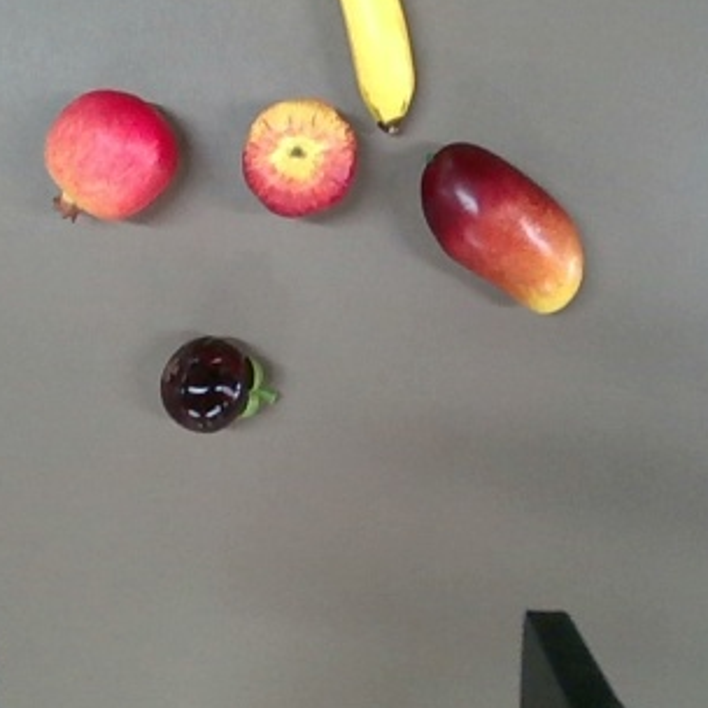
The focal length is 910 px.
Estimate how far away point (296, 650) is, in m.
0.65
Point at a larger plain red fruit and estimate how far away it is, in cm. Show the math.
Position in the image: (110, 145)
Edges: (45, 154), (178, 154)
Size in pixels = 178 - 45 = 133 px
True size: about 7.9 cm
Distance from the camera = focal length * true size / size in pixels = 910 * 7.9 / 133 = 54.1 cm
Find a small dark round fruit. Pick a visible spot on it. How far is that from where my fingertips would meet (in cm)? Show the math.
Where the fingertips would meet: pixel (255, 658), depth: about 16.4 cm
Small dark round fruit: pixel (208, 383), depth: about 56.9 cm
Ahead = object depth - fingertip depth = 56.9 - 16.4 = 40.5 cm
Right of the fingertips: about -5.5 cm
Down from the fingertips: about -2.1 cm
Total distance = sqrt(ahead^2 + right^2 + down^2) = sqrt(40.5^2 + (-5.5)^2 + (-2.1)^2) = 40.9 cm
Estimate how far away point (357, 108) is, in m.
0.59
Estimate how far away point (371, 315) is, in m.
0.61
